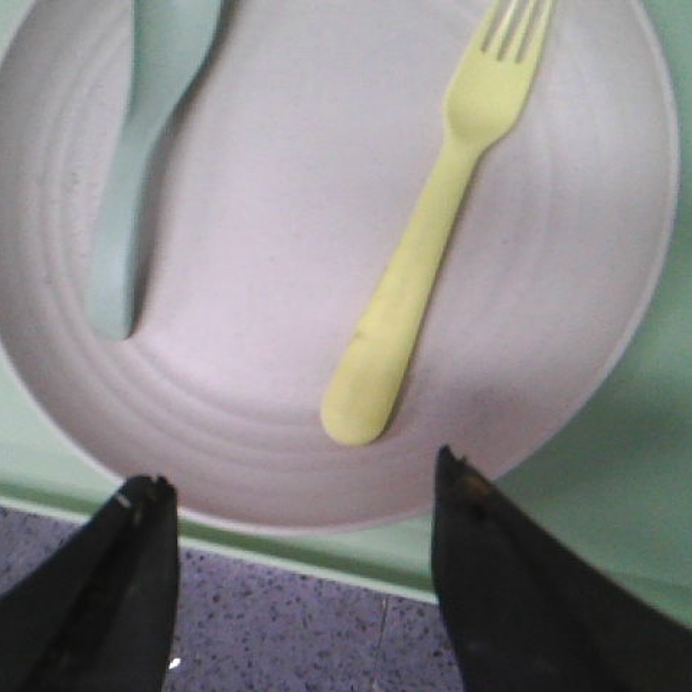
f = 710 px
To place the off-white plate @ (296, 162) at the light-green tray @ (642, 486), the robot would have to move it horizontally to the right in the image.
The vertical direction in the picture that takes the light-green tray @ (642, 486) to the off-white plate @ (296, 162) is up.
